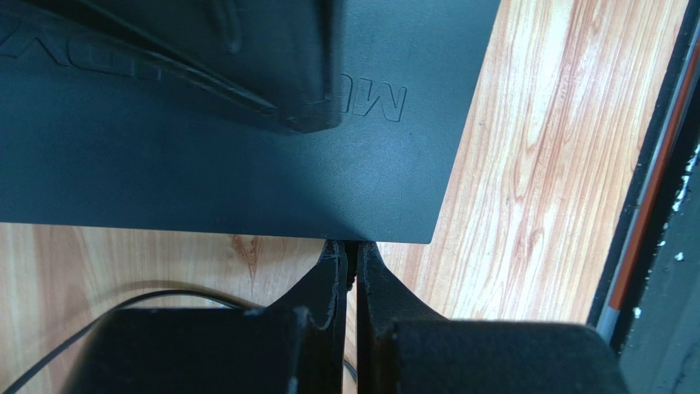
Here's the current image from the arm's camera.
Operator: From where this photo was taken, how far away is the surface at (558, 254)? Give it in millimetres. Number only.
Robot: 194
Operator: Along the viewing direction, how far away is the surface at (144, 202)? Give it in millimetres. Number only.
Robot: 104
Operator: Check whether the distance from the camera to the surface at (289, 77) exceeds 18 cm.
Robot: No
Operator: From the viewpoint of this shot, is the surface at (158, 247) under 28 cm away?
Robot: Yes
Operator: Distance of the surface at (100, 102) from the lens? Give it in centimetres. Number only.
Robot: 9.2
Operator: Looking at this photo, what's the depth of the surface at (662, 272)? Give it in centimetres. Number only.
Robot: 22.1
